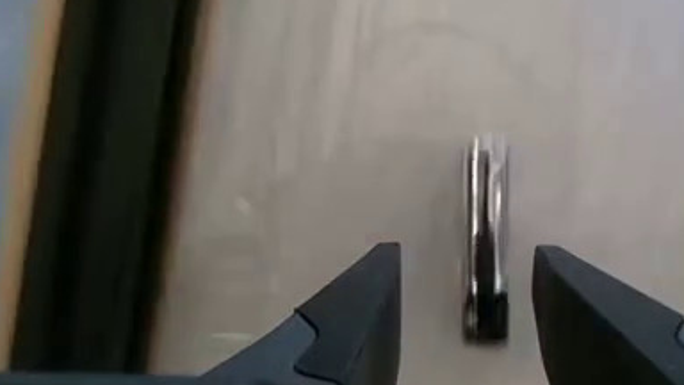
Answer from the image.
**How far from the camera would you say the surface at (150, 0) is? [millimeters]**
Around 124mm.

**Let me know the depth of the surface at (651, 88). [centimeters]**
12.6cm from the camera.

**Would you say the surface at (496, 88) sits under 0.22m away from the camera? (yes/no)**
Yes.

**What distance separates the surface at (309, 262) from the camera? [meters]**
That's 0.130m.

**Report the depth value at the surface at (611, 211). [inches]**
The depth is 5.0in.

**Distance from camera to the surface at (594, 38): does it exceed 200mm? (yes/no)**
No.

